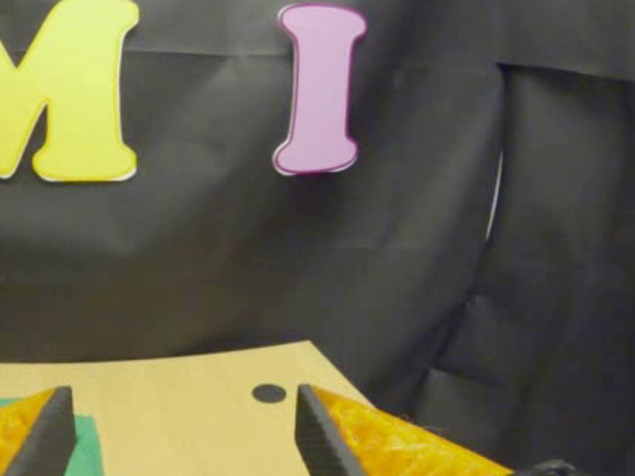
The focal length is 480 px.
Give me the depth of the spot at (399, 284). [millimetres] 922 millimetres.
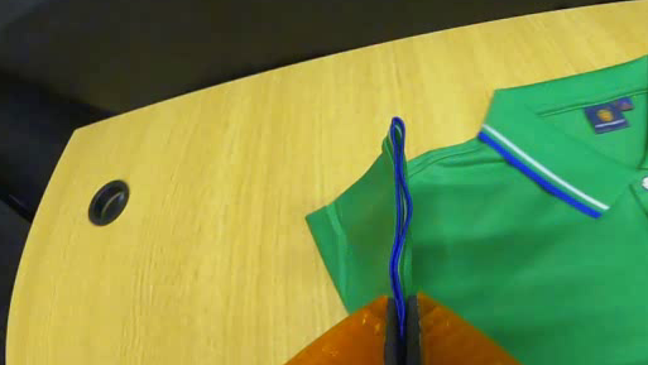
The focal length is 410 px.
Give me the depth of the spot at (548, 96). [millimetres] 244 millimetres.
